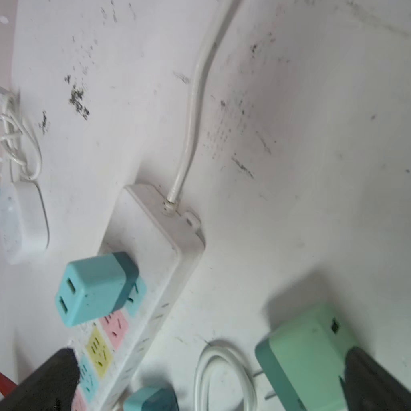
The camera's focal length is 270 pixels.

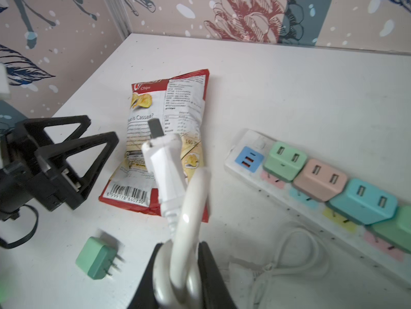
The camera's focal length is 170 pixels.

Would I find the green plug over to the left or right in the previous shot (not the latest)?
Right

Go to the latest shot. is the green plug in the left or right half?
Left

